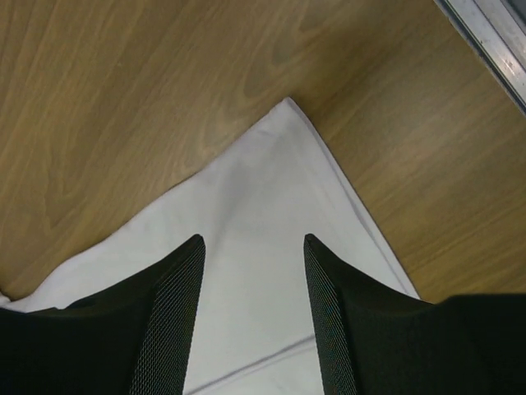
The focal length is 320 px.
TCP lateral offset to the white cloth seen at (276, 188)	0.6 in right
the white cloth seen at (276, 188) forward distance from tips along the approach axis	2.8 in
